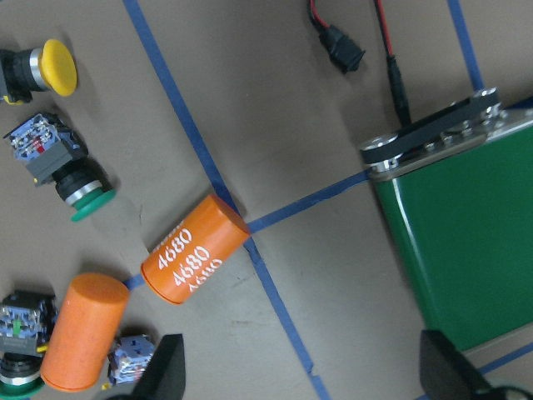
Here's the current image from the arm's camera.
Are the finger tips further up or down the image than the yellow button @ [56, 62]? down
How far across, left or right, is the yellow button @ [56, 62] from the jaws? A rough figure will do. 162mm left
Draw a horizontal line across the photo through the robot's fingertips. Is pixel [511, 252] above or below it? above
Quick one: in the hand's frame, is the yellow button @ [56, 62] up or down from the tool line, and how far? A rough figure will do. 141mm up
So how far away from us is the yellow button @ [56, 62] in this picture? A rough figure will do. roughly 269mm
